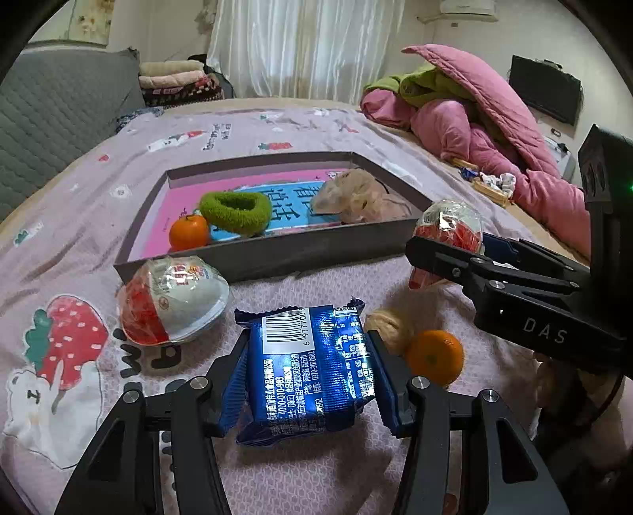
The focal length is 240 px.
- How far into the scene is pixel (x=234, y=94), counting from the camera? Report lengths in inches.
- 78.4in
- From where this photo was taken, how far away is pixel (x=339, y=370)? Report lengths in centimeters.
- 9.0cm
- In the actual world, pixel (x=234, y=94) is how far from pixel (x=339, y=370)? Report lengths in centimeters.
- 282.7cm
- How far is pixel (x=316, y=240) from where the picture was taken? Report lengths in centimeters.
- 18.0cm
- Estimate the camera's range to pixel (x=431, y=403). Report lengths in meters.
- 0.063m
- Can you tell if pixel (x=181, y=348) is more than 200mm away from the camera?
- no
